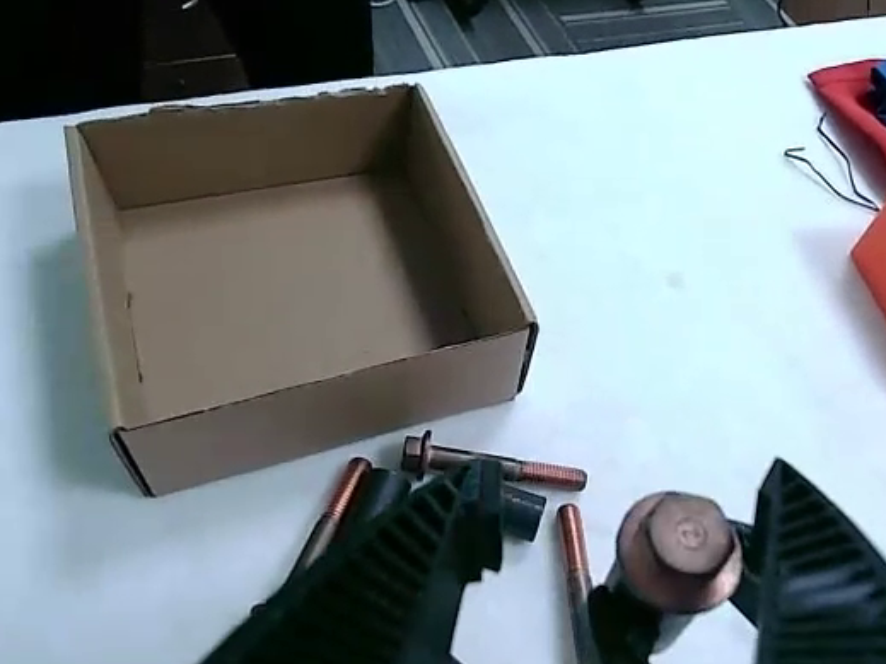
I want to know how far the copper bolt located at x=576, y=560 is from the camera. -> About 303 millimetres.
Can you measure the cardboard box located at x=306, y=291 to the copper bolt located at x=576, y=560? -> About 180 millimetres.
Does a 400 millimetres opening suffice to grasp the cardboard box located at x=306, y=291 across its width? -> Yes.
